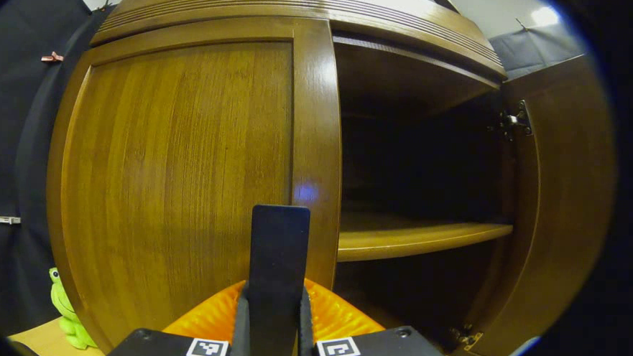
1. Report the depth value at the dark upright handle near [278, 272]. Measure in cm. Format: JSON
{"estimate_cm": 11.6}
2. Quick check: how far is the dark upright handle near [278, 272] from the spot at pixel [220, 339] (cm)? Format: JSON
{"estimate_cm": 5.4}
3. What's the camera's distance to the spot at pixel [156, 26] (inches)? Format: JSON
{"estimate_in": 5.7}
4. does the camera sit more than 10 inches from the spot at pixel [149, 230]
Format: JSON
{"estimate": false}
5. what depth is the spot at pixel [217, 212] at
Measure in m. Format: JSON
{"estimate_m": 0.154}
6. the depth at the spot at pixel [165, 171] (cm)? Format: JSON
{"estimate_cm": 14.6}
